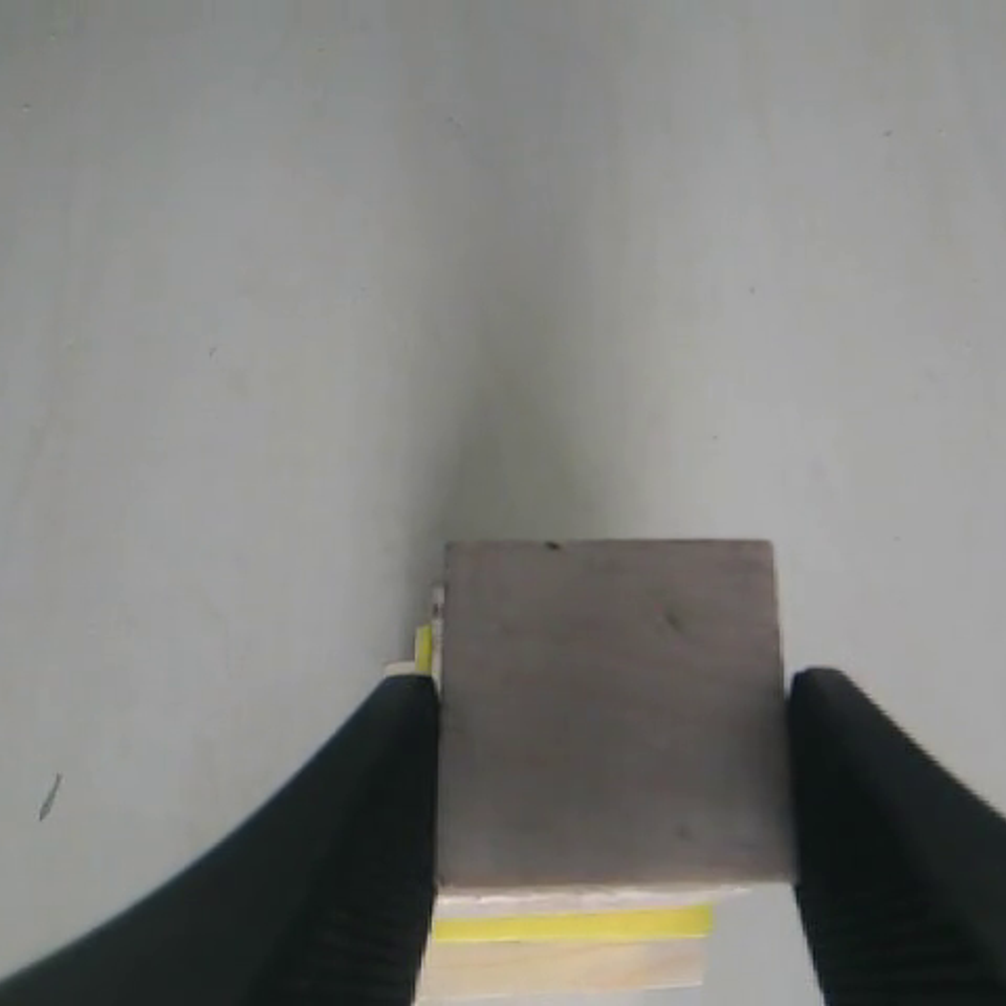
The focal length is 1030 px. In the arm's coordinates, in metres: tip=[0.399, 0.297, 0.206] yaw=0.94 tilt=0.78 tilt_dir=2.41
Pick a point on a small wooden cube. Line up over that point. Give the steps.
Small wooden cube: at (615, 680)
Going straight down, the gripper lands at: (515, 860)
Gap right in the image ≈ -0.001 m
Gap up in the image ≈ 0.007 m
Image right, in the arm's axes = (cos(yaw), sin(yaw)) = (cos(0.94), sin(0.94)) = (0.590, 0.808)
Image up, in the arm's axes = (-sin(yaw), cos(yaw)) = (-0.808, 0.590)
Move = gap right × image right + gap up × image up = -0.001 × (0.590, 0.808) + 0.007 × (-0.808, 0.590) = (-0.006, 0.003) m
Goal = tip + move = (0.399, 0.297) + (-0.006, 0.003) = (0.393, 0.300) m
Distance to move = √((-0.006)² + 0.003²) = 0.007 m
Lined up before the move (within 0.02 m)? 0.007 < 0.02, so yes
